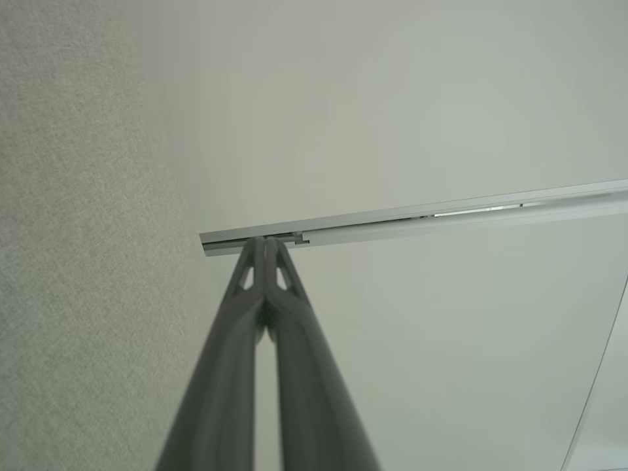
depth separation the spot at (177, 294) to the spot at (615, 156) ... 402 millimetres
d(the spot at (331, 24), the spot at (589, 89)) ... 521 millimetres
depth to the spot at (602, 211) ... 759 millimetres
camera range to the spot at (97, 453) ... 184 millimetres
